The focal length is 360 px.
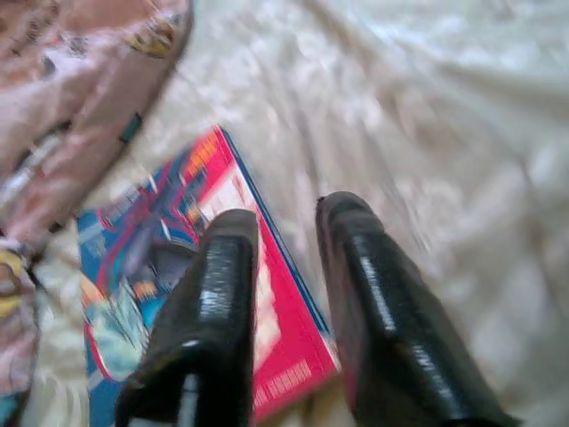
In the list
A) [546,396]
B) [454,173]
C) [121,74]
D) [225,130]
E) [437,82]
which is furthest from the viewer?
[121,74]

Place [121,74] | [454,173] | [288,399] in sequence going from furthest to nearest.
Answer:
[121,74]
[454,173]
[288,399]

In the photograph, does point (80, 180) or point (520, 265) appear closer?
point (520, 265)

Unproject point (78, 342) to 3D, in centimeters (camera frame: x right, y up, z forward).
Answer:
(-13.9, -9.1, 24.4)

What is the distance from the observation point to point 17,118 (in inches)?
14.28

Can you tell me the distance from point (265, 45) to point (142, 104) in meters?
0.137

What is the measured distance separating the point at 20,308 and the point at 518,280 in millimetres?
327

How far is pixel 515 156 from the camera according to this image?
0.603ft

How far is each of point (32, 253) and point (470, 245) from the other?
1.096 feet

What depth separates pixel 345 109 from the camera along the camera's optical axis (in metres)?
0.256

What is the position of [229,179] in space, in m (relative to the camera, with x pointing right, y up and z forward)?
(-0.038, 0.022, 0.261)

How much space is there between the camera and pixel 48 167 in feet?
1.101

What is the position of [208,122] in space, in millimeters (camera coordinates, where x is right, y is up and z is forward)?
(-66, 79, 323)

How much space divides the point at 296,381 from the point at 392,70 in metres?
0.214

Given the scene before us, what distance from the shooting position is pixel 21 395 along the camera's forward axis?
23.9 centimetres

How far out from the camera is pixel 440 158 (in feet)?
0.663

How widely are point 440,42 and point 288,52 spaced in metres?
0.135

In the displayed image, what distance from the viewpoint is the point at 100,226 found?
11.65 inches

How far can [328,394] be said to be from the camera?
166 millimetres

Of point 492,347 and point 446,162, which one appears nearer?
point 492,347

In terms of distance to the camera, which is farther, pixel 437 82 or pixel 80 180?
pixel 80 180

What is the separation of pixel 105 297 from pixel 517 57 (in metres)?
0.312

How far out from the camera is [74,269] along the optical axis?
287mm
